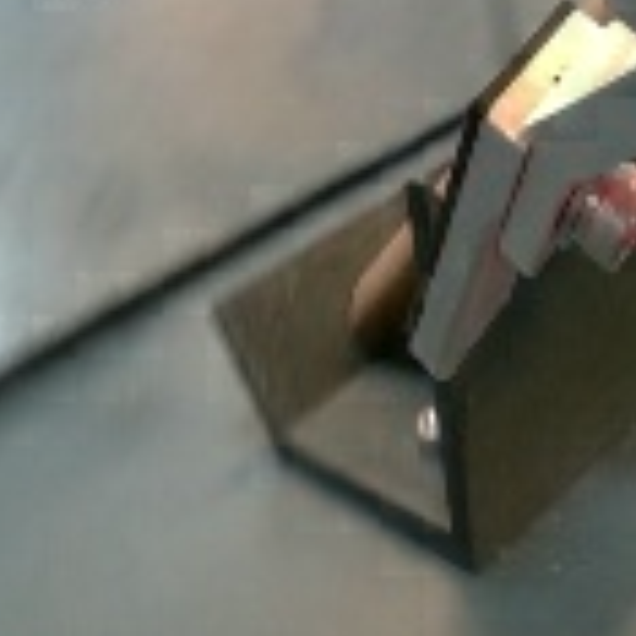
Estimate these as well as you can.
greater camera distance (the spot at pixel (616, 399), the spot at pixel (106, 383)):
the spot at pixel (106, 383)
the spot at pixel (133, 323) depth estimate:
39.6 centimetres
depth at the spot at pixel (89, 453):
30.5 centimetres
